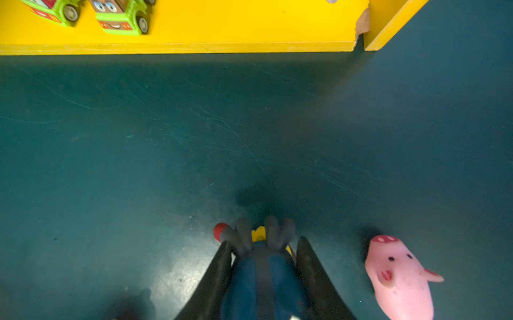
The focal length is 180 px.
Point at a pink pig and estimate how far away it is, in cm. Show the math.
Pixel: (399, 278)
Edge pixels: (379, 305), (418, 260)
Apparent span = sqrt((418 - 379)^2 + (305 - 260)^2) = 60 px
Real span: about 3.6 cm
Distance = focal length * real span / apparent span = 180 * 3.6 / 60 = 10.8 cm
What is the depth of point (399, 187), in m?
0.139
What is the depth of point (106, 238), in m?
0.141
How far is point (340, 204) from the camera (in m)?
0.139
